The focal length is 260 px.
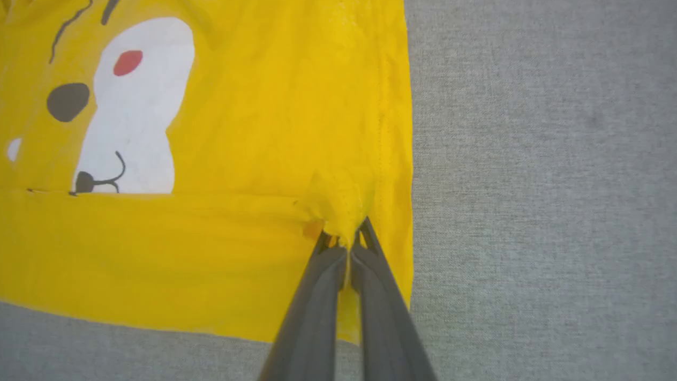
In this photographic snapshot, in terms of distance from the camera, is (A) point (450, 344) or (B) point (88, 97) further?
(B) point (88, 97)

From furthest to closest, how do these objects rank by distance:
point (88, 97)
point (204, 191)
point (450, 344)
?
point (88, 97) > point (204, 191) > point (450, 344)

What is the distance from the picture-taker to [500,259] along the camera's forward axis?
0.13m

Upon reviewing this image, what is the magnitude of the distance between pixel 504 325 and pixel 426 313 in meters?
0.04

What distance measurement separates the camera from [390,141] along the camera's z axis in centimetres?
13.8

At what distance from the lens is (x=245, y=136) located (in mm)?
148

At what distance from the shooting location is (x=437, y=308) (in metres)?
0.13

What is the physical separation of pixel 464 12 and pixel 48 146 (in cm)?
28.0

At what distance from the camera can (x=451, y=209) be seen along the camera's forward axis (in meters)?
0.13

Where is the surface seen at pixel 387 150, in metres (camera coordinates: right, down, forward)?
(0.026, -0.021, 0.137)

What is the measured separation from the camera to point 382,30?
5.91 inches

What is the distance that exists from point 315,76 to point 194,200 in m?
0.10

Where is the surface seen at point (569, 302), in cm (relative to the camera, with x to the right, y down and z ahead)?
(11.1, 5.4, 12.4)

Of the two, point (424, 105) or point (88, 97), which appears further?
point (88, 97)

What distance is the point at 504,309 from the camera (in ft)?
0.41

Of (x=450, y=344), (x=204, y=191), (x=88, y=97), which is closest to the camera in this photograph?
(x=450, y=344)

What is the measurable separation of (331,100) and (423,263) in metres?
0.10

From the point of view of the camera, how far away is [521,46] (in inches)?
5.54

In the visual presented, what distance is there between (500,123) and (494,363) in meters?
0.12

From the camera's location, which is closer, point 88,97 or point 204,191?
point 204,191

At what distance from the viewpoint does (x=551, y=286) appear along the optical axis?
12.5 centimetres

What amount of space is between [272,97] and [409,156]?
0.08 meters

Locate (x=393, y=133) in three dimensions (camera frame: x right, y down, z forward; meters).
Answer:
(0.029, -0.030, 0.139)
